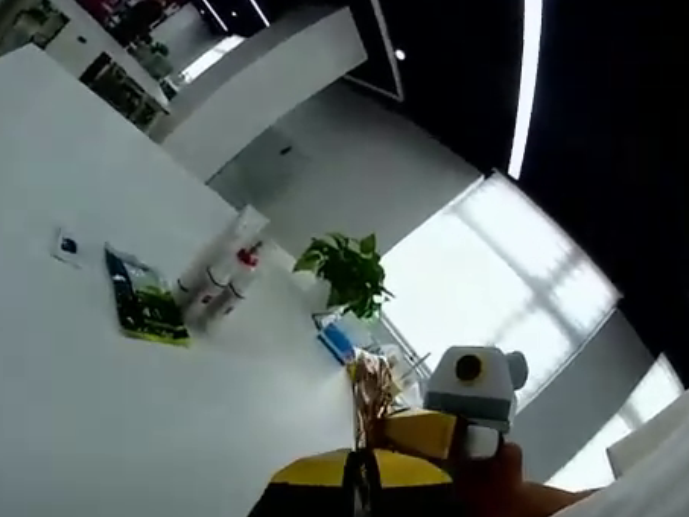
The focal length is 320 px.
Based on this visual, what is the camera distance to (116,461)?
0.526 ft

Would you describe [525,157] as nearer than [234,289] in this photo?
No

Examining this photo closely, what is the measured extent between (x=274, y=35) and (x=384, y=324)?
281.4 centimetres

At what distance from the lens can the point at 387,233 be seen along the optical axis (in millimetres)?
2827

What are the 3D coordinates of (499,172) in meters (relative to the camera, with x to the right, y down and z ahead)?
(1.481, -0.877, 2.799)

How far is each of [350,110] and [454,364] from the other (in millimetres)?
3717

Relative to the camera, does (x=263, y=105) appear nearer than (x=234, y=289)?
No

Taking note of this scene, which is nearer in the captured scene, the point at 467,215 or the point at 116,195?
the point at 116,195

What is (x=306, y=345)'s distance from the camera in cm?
83.2

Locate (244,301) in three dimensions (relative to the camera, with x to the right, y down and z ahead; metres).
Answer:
(-0.221, 0.091, 0.681)

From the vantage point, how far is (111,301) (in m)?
0.295

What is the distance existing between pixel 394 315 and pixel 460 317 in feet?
1.771

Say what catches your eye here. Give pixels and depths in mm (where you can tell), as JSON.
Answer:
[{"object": "white table", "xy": [40, 435]}, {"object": "potted plant", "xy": [347, 268], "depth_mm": 1200}, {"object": "small dark-marked tag", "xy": [66, 244]}]

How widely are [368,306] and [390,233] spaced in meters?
1.633

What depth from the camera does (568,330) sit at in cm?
213.6

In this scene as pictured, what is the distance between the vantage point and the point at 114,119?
712mm

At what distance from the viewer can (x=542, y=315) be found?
224.9 centimetres

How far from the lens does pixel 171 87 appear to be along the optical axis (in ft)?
10.581
